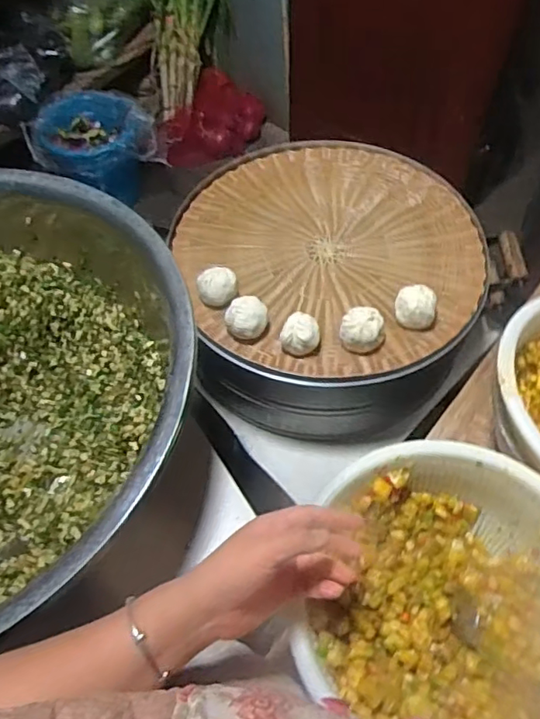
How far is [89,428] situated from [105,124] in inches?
50.57

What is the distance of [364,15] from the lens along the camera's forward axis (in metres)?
1.808

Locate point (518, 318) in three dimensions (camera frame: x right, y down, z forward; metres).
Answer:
(0.285, -0.047, 0.654)

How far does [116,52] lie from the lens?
6.971 ft

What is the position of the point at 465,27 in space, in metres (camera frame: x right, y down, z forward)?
(0.586, -0.993, 1.693)

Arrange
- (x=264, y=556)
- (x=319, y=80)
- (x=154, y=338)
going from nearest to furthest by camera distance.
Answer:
(x=264, y=556), (x=154, y=338), (x=319, y=80)

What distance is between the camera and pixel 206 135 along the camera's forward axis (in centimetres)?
222.1

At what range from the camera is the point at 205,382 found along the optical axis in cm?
98.6

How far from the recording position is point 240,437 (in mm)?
1001

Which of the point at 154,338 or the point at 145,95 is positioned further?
the point at 145,95

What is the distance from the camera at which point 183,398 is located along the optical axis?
619mm

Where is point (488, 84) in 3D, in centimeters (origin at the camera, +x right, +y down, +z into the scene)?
(68.9, -86.6, 178.8)

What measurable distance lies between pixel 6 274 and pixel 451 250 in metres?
0.719

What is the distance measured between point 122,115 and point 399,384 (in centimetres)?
135.5

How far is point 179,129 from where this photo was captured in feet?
7.370

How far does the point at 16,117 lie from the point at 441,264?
160.9 centimetres

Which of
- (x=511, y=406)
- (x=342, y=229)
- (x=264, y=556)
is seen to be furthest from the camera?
(x=342, y=229)

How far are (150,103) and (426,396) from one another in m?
1.892

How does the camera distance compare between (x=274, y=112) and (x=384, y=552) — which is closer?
(x=384, y=552)

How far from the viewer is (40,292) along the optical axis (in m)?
0.851

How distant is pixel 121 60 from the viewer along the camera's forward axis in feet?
7.086

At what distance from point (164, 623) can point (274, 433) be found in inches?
21.95

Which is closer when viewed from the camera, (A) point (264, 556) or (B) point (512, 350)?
(A) point (264, 556)
